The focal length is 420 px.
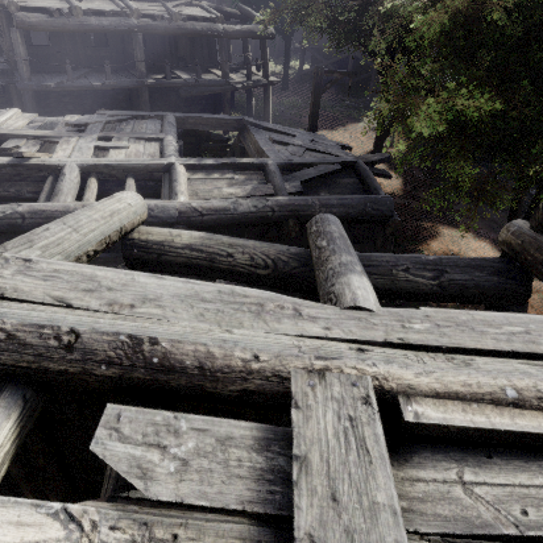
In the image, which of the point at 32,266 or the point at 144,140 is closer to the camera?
the point at 32,266

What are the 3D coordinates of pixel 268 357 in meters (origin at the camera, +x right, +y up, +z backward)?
(-0.01, -0.42, -2.06)

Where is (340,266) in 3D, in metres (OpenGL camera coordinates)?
(0.52, 0.04, -3.12)

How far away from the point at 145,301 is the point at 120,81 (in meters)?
19.1

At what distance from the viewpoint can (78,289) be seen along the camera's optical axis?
7.91 feet

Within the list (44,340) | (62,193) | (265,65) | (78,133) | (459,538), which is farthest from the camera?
(265,65)

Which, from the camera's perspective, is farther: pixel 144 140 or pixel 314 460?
pixel 144 140

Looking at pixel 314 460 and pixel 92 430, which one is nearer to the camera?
pixel 314 460

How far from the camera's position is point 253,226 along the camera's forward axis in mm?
8333

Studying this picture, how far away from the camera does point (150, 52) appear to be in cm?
2078

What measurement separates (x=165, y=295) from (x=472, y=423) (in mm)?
1704

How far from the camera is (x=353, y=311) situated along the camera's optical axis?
8.13ft

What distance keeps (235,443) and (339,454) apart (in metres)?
0.45

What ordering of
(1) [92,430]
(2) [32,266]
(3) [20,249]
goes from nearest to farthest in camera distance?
(2) [32,266], (3) [20,249], (1) [92,430]

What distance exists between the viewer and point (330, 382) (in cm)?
197

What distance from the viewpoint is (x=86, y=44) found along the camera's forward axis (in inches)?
756

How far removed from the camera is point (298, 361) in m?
2.05

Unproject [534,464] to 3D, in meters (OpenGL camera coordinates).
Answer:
(1.17, -0.86, -1.85)

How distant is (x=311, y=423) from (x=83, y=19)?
20.1 m

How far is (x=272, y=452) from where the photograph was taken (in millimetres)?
1806

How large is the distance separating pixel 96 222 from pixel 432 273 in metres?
3.44

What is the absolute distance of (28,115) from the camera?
1257cm

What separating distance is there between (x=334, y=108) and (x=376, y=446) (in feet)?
102
